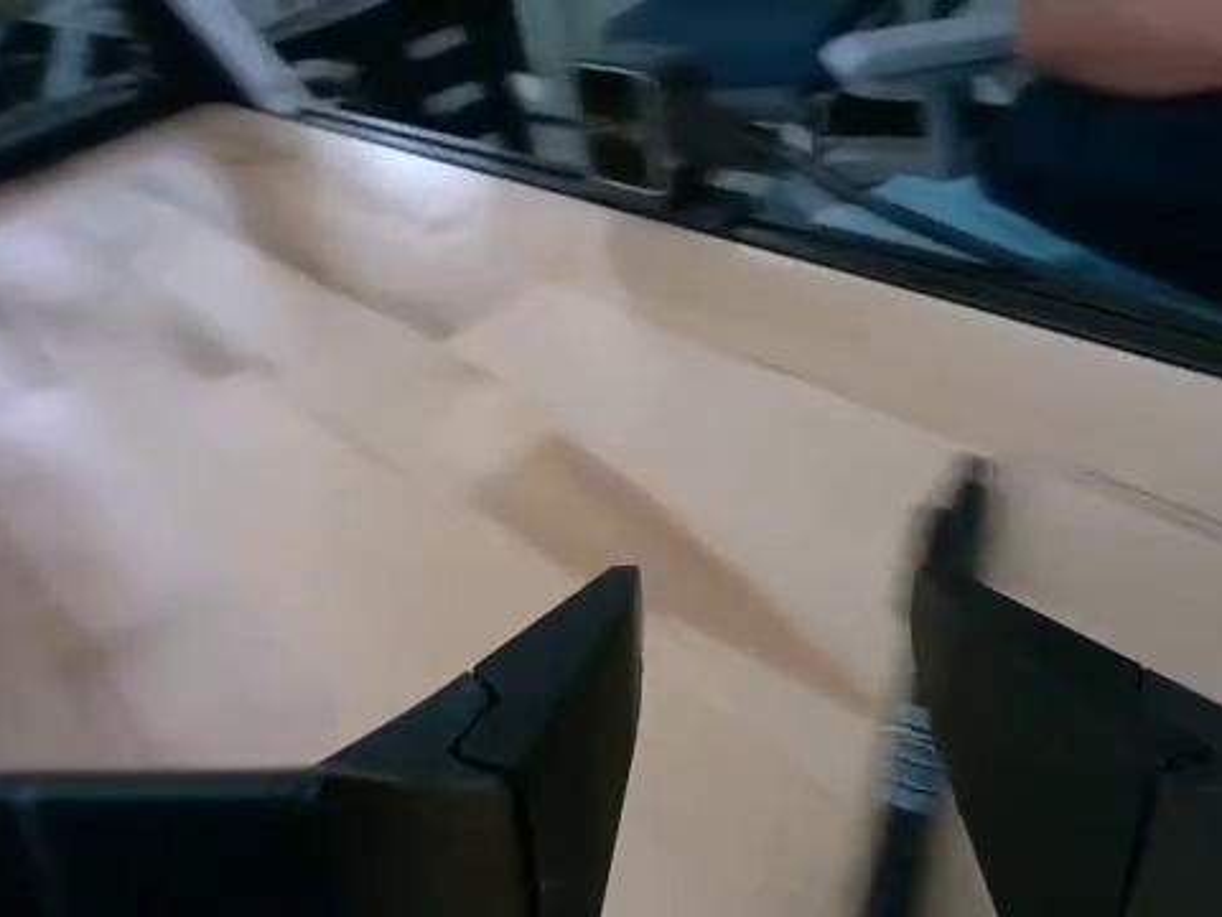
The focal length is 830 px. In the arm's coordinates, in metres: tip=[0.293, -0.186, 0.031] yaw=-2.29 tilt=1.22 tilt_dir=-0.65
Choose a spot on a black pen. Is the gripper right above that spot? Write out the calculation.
Black pen: pixel (912, 767)
Spot straight below the gripper: (827, 797)
Offset right in the image: about 0.015 m
Offset up in the image: about 0.003 m
Image right, in the arm's axes = (cos(yaw), sin(yaw)) = (cos(-2.29), sin(-2.29)) = (-0.659, -0.752)
Image up, in the arm's axes = (-sin(yaw), cos(yaw)) = (0.752, -0.659)
Move = offset right * image right + offset up * image up = 0.015 * (-0.659, -0.752) + 0.003 * (0.752, -0.659) = (-0.008, -0.013) m
Goal = tip + move = (0.293, -0.186) + (-0.008, -0.013) = (0.285, -0.199) m
Distance to move = sqrt((-0.008)^2 + (-0.013)^2) = 0.015 m
Lined up (within 0.02 m)? 0.015 < 0.02, so yes
